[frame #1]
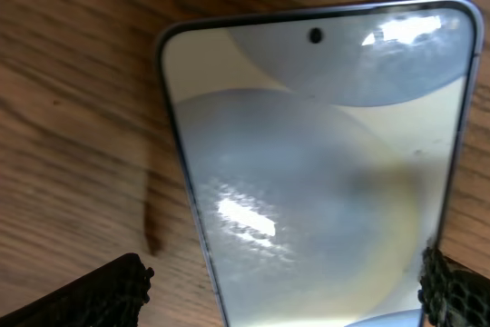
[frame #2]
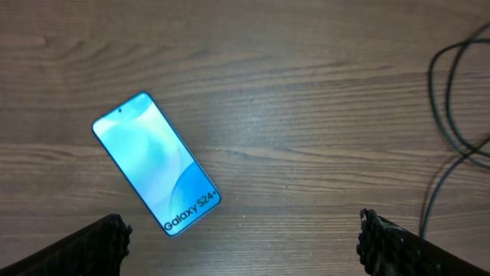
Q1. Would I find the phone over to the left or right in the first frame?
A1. right

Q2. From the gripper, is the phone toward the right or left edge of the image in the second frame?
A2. left

